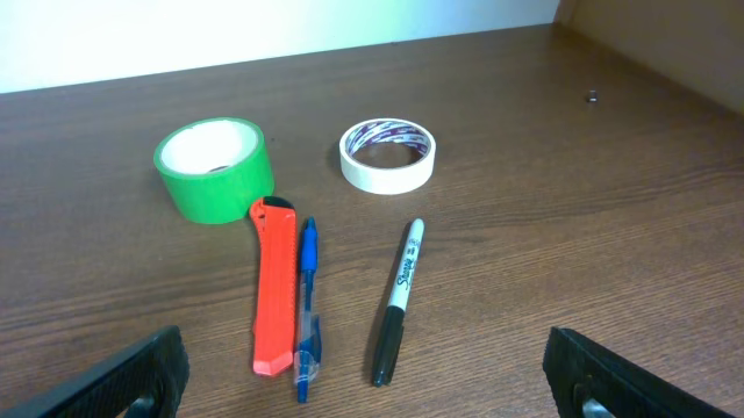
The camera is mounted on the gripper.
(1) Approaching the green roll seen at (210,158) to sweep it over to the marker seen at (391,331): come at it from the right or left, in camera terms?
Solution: left
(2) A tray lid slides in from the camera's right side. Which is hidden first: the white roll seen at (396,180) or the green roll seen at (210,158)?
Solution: the white roll
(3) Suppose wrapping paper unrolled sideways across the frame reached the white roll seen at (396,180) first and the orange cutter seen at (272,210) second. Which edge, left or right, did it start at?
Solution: right
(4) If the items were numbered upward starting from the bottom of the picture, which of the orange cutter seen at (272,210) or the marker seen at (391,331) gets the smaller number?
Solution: the marker
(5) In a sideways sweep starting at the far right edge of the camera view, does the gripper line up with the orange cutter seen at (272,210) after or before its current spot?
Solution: after
